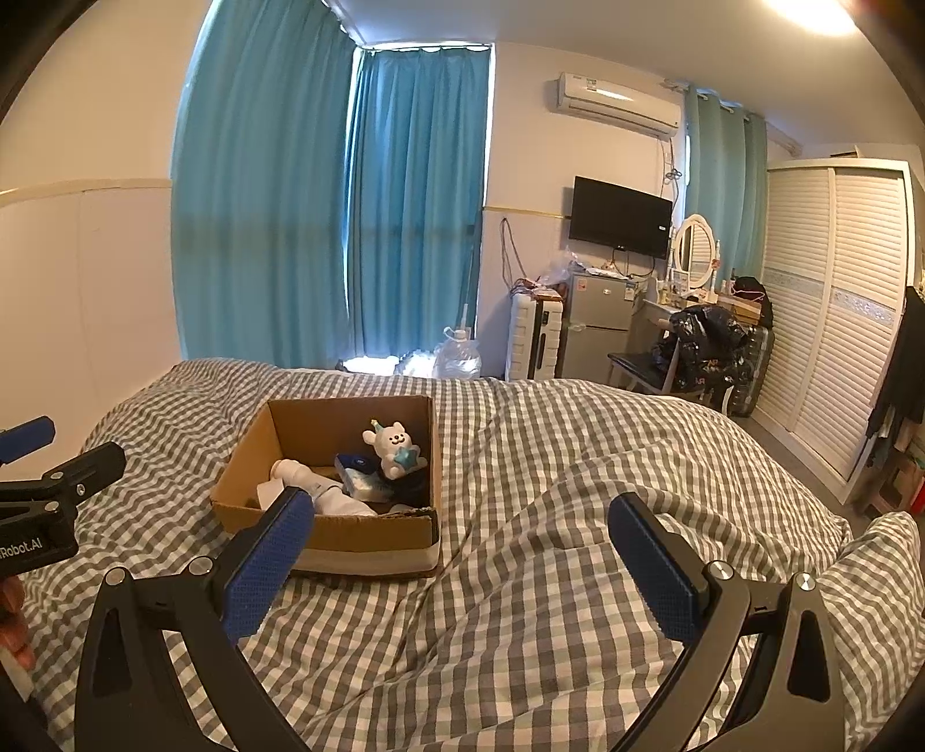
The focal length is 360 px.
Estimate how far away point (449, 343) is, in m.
1.86
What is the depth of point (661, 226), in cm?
200.4
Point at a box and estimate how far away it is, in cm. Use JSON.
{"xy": [310, 432], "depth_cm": 44.0}
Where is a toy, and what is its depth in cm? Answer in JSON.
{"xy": [399, 455], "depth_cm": 39.3}
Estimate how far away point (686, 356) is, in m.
1.28
